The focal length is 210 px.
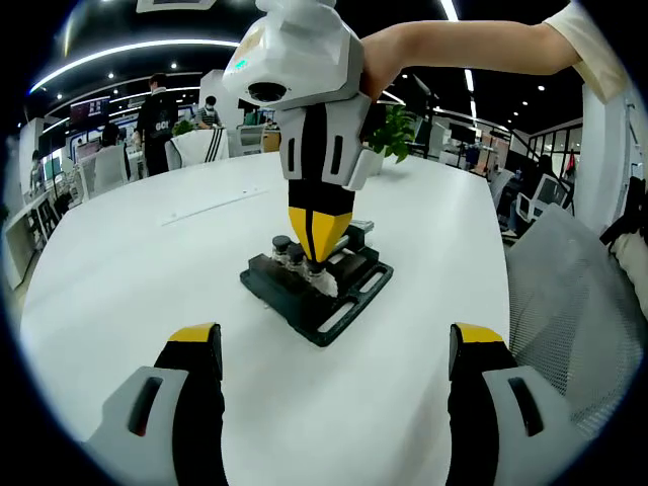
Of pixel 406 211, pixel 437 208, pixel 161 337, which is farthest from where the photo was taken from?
pixel 437 208

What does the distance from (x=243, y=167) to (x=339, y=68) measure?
820 millimetres

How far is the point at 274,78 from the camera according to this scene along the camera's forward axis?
0.282 ft

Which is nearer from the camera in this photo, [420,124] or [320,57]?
[320,57]

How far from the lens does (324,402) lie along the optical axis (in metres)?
0.127

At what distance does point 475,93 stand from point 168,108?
6.219 metres

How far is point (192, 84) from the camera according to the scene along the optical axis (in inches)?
142.20

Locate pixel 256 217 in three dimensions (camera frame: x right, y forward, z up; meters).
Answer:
(-0.146, 0.400, 0.036)

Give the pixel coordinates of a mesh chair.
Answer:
(576,304)

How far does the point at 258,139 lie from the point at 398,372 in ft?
11.556

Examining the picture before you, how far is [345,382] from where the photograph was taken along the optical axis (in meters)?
0.145

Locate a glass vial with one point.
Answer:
[328, 285]

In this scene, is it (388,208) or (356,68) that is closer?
(356,68)

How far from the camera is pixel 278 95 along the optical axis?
10.6 cm

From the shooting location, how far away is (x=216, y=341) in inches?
3.47

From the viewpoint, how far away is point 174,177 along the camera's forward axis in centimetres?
65.9

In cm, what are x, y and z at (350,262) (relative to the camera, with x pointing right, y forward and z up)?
(2.3, 25.2, -3.2)

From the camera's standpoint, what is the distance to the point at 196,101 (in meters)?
3.916

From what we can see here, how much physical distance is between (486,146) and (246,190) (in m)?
6.346
